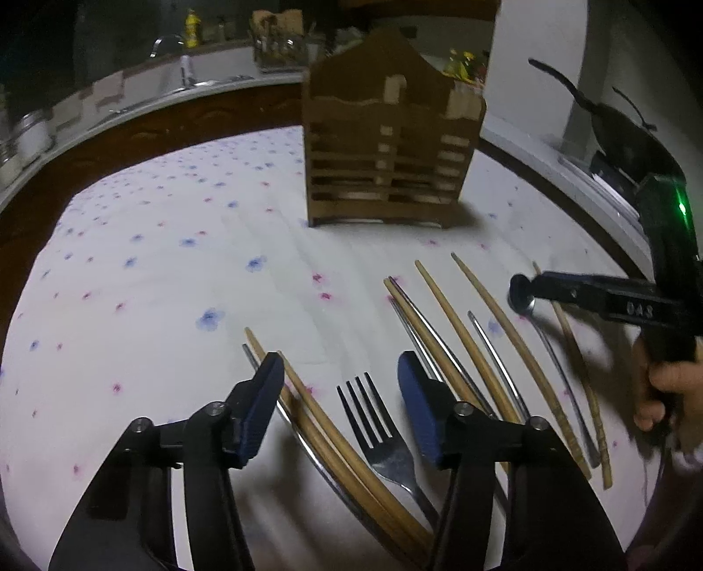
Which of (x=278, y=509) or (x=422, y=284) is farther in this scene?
(x=422, y=284)

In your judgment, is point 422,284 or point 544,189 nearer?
point 422,284

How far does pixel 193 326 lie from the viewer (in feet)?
0.534

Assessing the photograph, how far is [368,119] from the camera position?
17.0cm

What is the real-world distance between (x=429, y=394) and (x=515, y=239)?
25.0 centimetres

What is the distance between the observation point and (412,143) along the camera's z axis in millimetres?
187

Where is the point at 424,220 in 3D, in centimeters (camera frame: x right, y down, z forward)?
(8.3, -6.6, 24.8)

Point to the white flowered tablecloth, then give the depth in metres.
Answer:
[176,264], 0.199 metres

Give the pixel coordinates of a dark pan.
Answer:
(624,132)

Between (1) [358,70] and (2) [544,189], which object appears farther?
(2) [544,189]

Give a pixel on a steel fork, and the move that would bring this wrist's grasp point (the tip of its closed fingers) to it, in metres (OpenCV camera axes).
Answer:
[383, 432], offset (0.024, 0.042, -0.002)

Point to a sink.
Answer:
(207,83)

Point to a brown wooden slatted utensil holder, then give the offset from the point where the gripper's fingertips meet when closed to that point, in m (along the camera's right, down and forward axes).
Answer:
(389, 154), offset (0.041, -0.141, 0.063)

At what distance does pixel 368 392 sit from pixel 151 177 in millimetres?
415

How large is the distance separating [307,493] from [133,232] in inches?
11.34

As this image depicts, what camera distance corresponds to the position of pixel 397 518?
0.096 m

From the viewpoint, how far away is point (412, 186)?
21.8 cm

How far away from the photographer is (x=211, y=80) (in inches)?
42.06

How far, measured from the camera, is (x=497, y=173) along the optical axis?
14.76 inches

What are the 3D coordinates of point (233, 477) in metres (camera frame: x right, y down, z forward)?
(-0.053, 0.096, 0.105)

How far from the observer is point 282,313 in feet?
0.578

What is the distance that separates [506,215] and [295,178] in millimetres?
266
